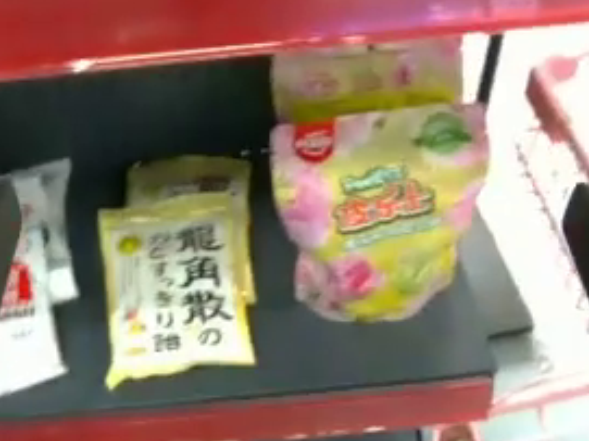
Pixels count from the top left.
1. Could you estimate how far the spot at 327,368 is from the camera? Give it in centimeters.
63.2cm from the camera.
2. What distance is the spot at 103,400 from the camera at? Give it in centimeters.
About 60.9cm from the camera.
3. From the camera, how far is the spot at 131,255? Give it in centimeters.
The spot at 131,255 sits about 67.2cm away.
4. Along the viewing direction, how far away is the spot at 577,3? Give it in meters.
0.317m or so.
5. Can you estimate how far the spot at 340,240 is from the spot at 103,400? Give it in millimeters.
The distance is about 248mm.
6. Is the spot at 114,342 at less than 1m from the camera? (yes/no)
yes
